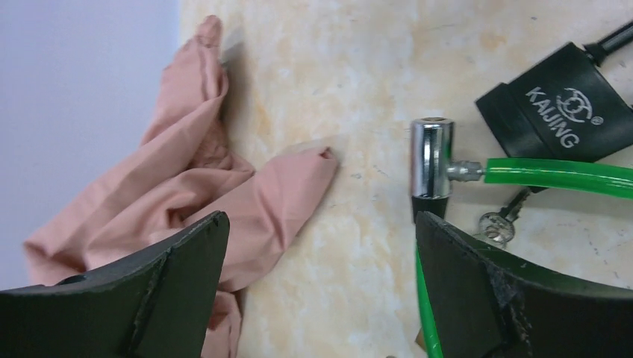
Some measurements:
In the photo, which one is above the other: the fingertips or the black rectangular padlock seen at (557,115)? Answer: the black rectangular padlock seen at (557,115)
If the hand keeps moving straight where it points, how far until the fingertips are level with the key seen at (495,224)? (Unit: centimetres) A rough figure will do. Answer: 2 cm
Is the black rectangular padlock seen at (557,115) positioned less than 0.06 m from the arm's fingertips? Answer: no
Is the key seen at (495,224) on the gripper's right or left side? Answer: right
